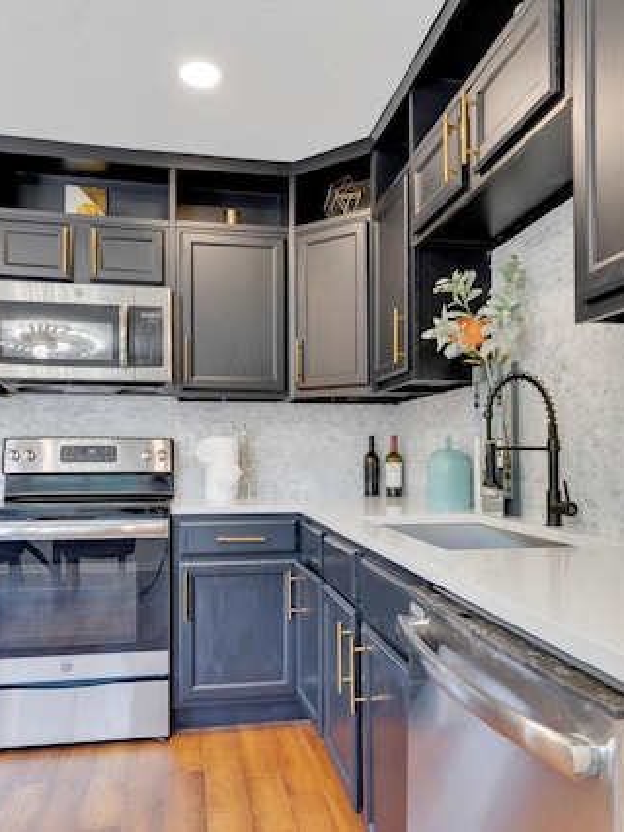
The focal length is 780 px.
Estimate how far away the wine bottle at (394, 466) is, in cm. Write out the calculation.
Edge pixels: (394, 434), (393, 497)
True size: about 27.1 cm
Apparent size = sqrt((394 - 393)^2 + (497 - 434)^2) = 63 px
Distance from the camera = focal length * true size / apparent size = 780 * 27.1 / 63 = 335.5 cm
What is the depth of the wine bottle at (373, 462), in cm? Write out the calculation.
Edge pixels: (372, 436), (372, 497)
True size: about 28.0 cm
Apparent size = 497 - 436 = 61 px
Distance from the camera = focal length * true size / apparent size = 780 * 28.0 / 61 = 358.0 cm
